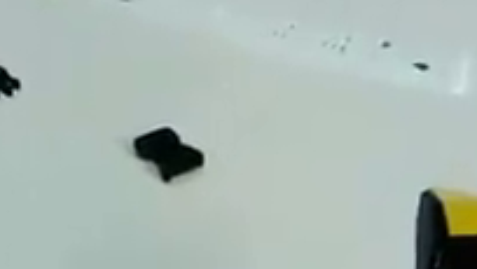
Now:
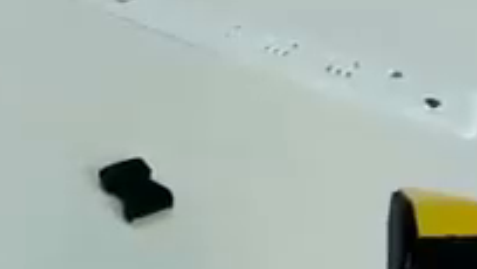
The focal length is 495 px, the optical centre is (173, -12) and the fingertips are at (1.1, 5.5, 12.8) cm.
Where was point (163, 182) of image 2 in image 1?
[193, 145]
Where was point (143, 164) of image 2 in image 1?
[172, 132]
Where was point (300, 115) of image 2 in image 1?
[305, 85]
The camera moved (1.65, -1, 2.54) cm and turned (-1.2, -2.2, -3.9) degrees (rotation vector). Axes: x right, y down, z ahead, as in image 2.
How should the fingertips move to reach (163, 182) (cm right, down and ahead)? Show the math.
Match in image 1: (193, 145)
Lens distortion: noticeable, but triangulation still works here
Corrected for the turn = (193, 145) rotated by (1.2, 2.2, 3.9) degrees = (202, 136)
Shift in y = 136 - 182 = -46 px
Pixels from centre = 136 - (-12) = 148 px
Depth = (focal length * move down - pixels from centre * move ahead) / shift = (495 * (-1) - 148 * 2.54) / (-46) = (-495 - 375.92) / (-46) = -870.92 / (-46) = 18.9 cm
Right of the camera ≈ -0.4 cm
Down from the camera ≈ 7.9 cm
Offset = (right, down, depth) - fingertips = (-0.4, 7.9, 18.9) - (1.1, 5.5, 12.8) = (-1.5, 2.4, 6.1) cm
Would the fingertips close on that exact spot? no
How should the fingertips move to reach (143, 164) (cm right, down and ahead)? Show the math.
Match in image 1: (172, 132)
Lens distortion: small
Corrected for the turn = (172, 132) rotated by (1.2, 2.2, 3.9) degrees = (182, 121)
Shift in y = 121 - 164 = -43 px
Pixels from centre = 121 - (-12) = 133 px
Depth = (focal length * move down - pixels from centre * move ahead) / shift = (495 * (-1) - 133 * 2.54) / (-43) = (-495 - 337.82) / (-43) = -832.82 / (-43) = 19.4 cm
Right of the camera ≈ -1.2 cm
Down from the camera ≈ 7.3 cm
Offset = (right, down, depth) - fingertips = (-1.2, 7.3, 19.4) - (1.1, 5.5, 12.8) = (-2.3, 1.8, 6.6) cm
Would the fingertips close on that exact spot? no
